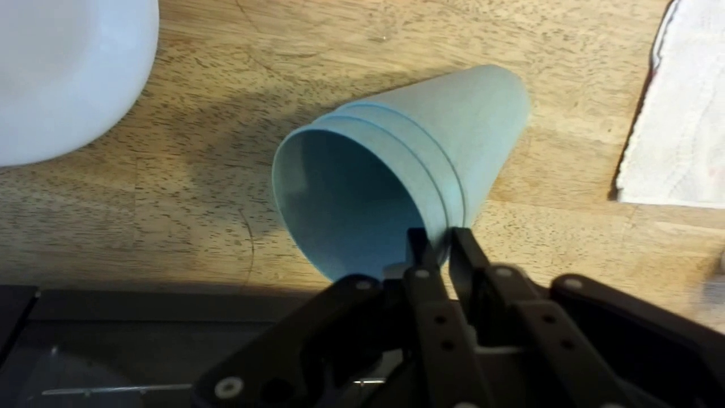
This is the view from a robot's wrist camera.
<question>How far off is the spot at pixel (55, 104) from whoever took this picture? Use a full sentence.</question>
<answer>The distance between the lens and the spot at pixel (55, 104) is 0.219 m.</answer>
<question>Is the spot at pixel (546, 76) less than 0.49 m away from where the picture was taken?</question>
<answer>yes</answer>
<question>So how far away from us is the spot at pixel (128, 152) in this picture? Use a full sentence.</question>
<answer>From the viewpoint of this photo, the spot at pixel (128, 152) is 0.246 m away.</answer>
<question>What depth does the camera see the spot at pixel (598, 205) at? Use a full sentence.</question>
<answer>From the look of it, the spot at pixel (598, 205) is 0.377 m from the camera.</answer>
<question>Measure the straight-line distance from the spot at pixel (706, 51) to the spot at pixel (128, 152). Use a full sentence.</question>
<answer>The estimated distance from the spot at pixel (128, 152) to the spot at pixel (706, 51) is 0.447 m.</answer>
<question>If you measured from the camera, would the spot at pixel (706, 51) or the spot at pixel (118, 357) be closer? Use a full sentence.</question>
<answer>Between the spot at pixel (118, 357) and the spot at pixel (706, 51), the nearer to the camera turns out to be the spot at pixel (118, 357).</answer>
